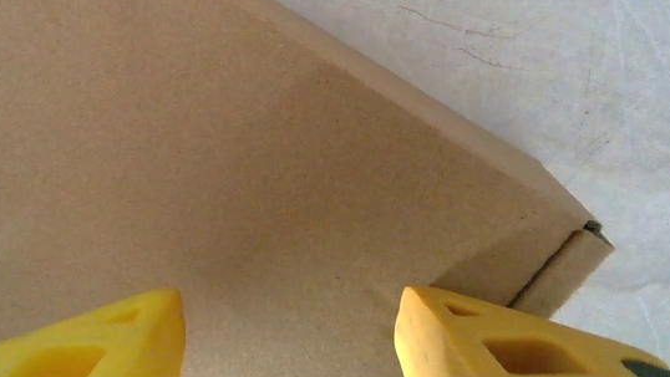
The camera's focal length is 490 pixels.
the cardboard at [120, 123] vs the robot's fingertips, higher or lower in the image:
higher
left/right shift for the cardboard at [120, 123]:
left 38 millimeters
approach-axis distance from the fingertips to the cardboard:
31 millimeters
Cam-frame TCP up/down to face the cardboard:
up
